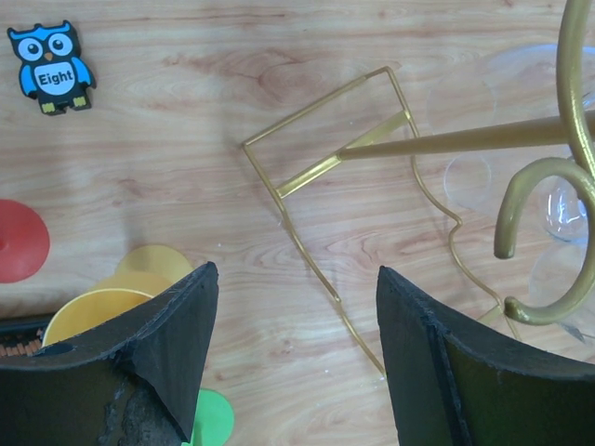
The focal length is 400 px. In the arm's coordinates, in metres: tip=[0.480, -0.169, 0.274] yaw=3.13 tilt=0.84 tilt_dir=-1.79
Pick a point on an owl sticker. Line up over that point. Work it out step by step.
Owl sticker: pixel (55, 76)
Going straight down, the gripper lands at: (238, 223)
Offset right in the picture ≈ -0.154 m
Offset up in the picture ≈ 0.125 m
Picture right, in the arm's axes = (cos(yaw), sin(yaw)) = (cos(3.13), sin(3.13)) = (-1.000, 0.012)
Picture up, in the arm's axes = (-sin(yaw), cos(yaw)) = (-0.012, -1.000)
Move = offset right × picture right + offset up × picture up = -0.154 × (-1.000, 0.012) + 0.125 × (-0.012, -1.000) = (0.152, -0.127) m
Target = tip + move = (0.480, -0.169) + (0.152, -0.127) = (0.632, -0.296) m
Length of the move = √(0.152² + (-0.127)²) = 0.198 m
Lined up before moving (within 0.02 m)? 0.198 ≥ 0.02, so no
